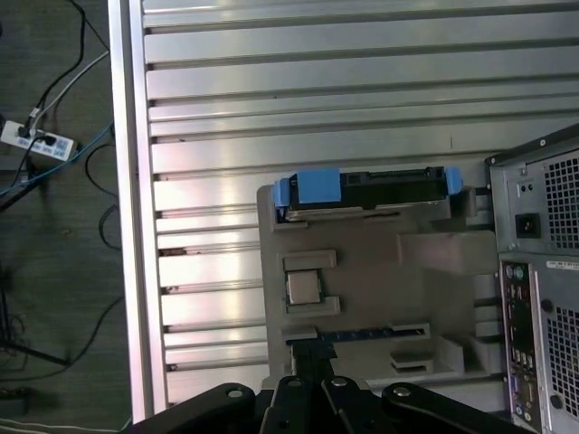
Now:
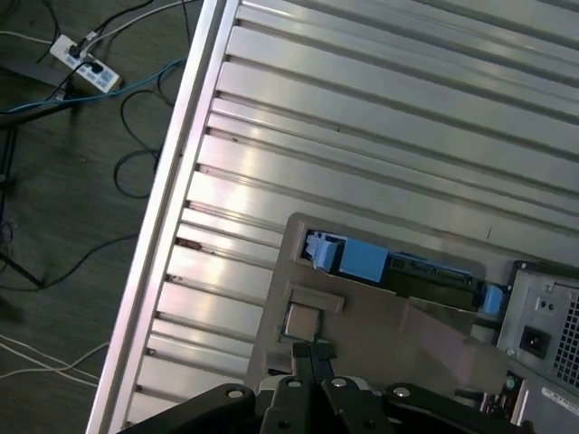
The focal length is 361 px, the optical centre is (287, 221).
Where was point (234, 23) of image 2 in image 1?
[144, 33]
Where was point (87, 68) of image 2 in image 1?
[41, 143]
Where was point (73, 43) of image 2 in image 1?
[20, 125]
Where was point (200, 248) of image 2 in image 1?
[185, 252]
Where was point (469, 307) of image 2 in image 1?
[437, 197]
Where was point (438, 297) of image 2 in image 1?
[404, 197]
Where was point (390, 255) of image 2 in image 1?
[344, 173]
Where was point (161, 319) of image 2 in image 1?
[171, 332]
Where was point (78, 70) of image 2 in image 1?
[32, 148]
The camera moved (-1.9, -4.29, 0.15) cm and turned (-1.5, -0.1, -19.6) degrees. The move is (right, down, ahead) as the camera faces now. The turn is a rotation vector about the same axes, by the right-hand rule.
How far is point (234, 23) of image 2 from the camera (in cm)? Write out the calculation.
Match in image 1: (144, 33)
Lens distortion: small
Without the rotation = (144, 33) rotated by (1.5, 0.1, 19.6) degrees = (217, -17)
Disparity in y = -17 - 23 = -40 px
Pixels from centre = -17 - 221 = -238 px
Depth = (focal length · move down - pixels from centre · move ahead) / disparity = (361 · (-4.29) - (-238) · 0.15) / (-40) = (-1548.69 - (-35.7)) / (-40) = -1512.99 / (-40) = 37.8 cm
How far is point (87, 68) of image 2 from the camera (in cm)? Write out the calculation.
Match in image 1: (41, 143)
Lens distortion: small
Without the rotation = (41, 143) rotated by (1.5, 0.1, 19.6) degrees = (82, 55)
Disparity in y = 55 - 68 = -13 px
Pixels from centre = 55 - 221 = -166 px
Depth = (focal length · move down - pixels from centre · move ahead) / disparity = (361 · (-4.29) - (-166) · 0.15) / (-13) = (-1548.69 - (-24.9)) / (-13) = -1523.79 / (-13) = 117.2 cm
